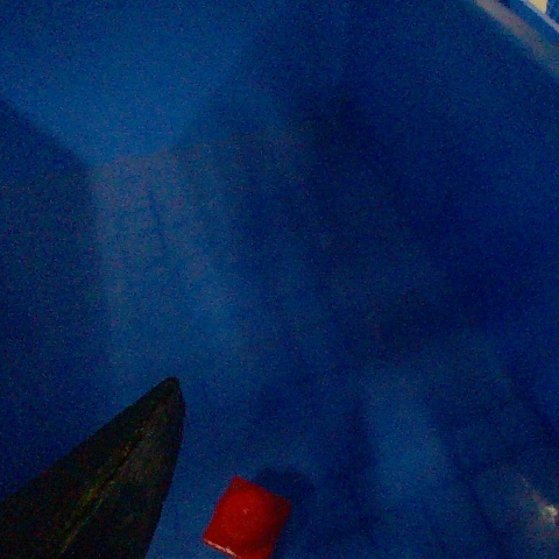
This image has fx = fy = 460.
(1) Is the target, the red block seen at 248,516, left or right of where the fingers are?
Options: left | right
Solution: left
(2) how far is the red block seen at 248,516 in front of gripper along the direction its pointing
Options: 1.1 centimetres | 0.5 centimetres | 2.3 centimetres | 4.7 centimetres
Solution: 4.7 centimetres
